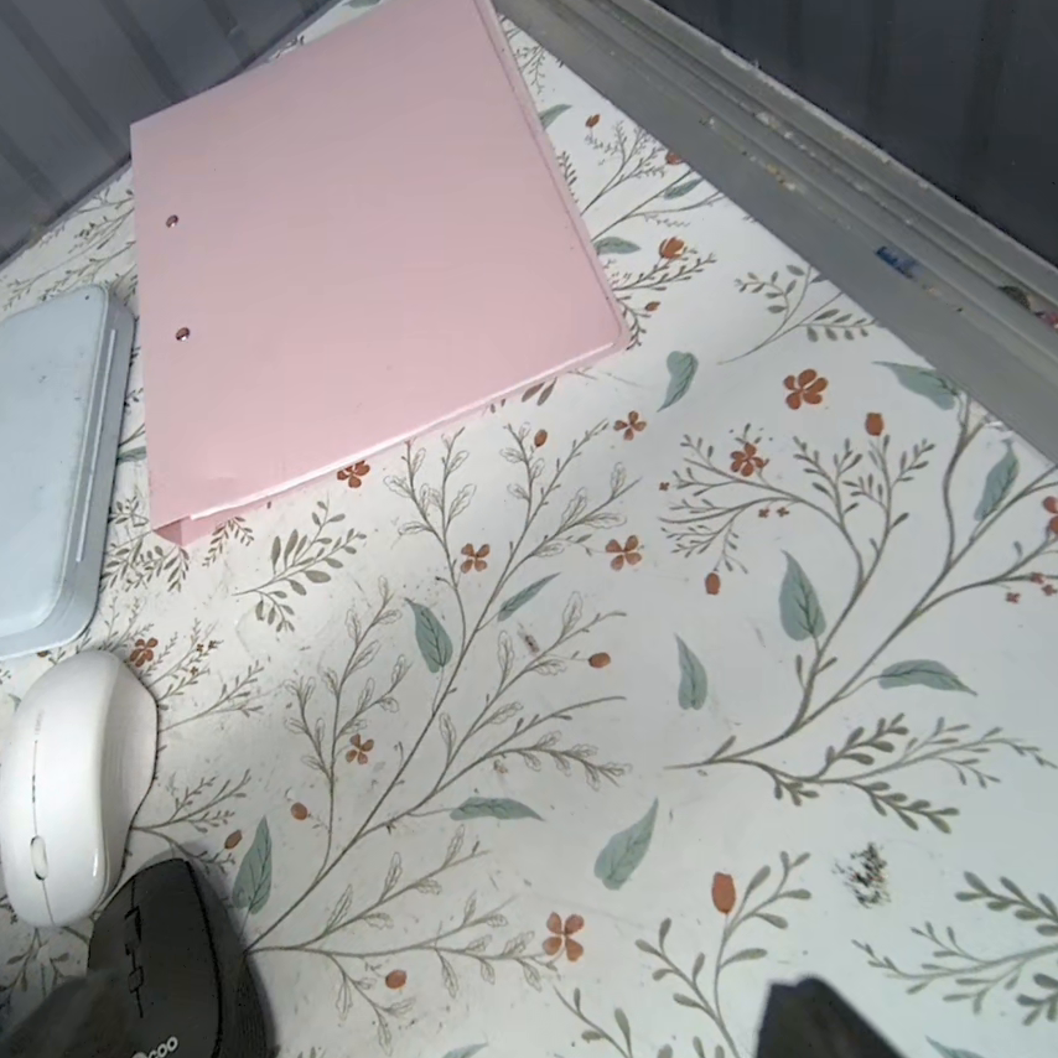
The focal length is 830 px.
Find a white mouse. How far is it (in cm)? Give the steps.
Location: (77, 769)
Edge pixels: (1, 780), (142, 796)
Size in the image = sqrt((142 - 1)**2 + (796 - 780)**2) = 142 px
Physical size ~ 6.0 cm
Distance from the camera = focal length * physical size / size in the image = 830 * 6.0 / 142 = 35.1 cm
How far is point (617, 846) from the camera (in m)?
0.29
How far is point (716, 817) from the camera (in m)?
0.28
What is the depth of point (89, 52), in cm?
54.1
